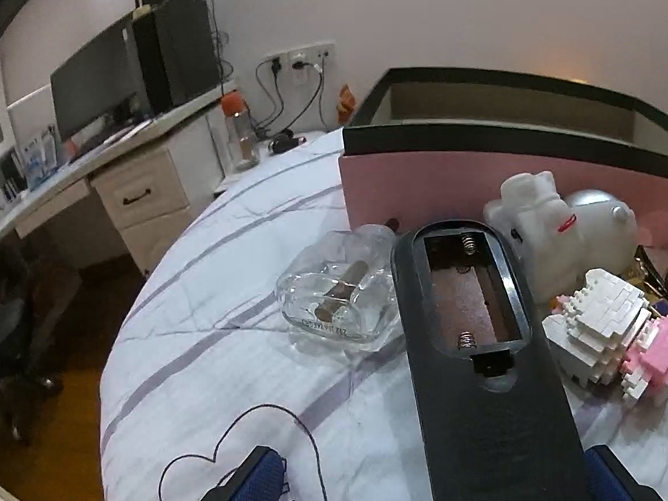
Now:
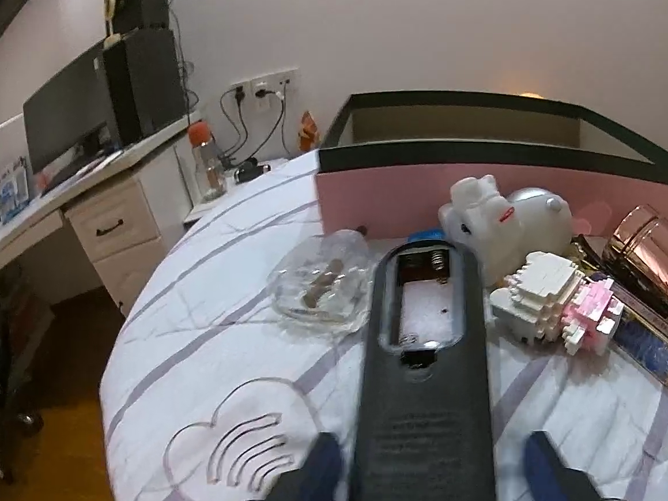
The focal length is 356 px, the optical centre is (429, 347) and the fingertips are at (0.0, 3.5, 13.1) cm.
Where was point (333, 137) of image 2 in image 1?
[365, 114]
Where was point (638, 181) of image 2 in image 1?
out of view
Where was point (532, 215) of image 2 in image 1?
[595, 225]
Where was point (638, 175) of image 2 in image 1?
out of view
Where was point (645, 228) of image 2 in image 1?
out of view
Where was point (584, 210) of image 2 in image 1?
[645, 219]
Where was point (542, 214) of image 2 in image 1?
[606, 225]
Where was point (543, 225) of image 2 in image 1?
[607, 238]
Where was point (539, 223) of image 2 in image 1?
[602, 236]
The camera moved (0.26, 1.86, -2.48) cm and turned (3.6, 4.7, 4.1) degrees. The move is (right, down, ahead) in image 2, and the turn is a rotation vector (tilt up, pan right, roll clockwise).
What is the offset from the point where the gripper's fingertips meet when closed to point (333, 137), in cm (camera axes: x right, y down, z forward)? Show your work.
Match in image 1: (365, 114)
Lens distortion: too large to triangulate
Estimated depth ≈ 20.8 cm
Right of the camera ≈ -6.6 cm
Down from the camera ≈ -14.5 cm
From the fingertips = (right, down, depth) - fingertips = (-6.6, -14.5, 20.8) - (0.0, 3.5, 13.1) = (-6.6, -18.0, 7.7) cm
Between the fingers? no
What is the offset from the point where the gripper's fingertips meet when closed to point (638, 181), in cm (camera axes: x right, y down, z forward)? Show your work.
Match in image 1: out of view, so can't triangulate
Estimated depth ≈ 18.3 cm
Right of the camera ≈ 13.6 cm
Down from the camera ≈ -10.8 cm
From the fingertips = (right, down, depth) - fingertips = (13.6, -10.8, 18.3) - (0.0, 3.5, 13.1) = (13.6, -14.3, 5.2) cm
Between the fingers? no
